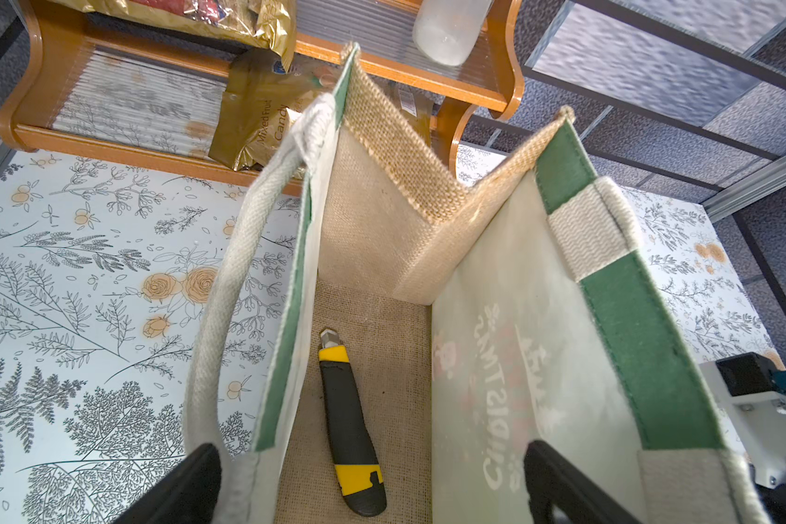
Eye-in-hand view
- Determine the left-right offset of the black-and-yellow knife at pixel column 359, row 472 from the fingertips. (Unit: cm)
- 0.8cm left.
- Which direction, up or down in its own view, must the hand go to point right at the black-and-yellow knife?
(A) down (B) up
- (A) down
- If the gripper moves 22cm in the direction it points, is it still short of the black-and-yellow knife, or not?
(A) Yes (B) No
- (B) No
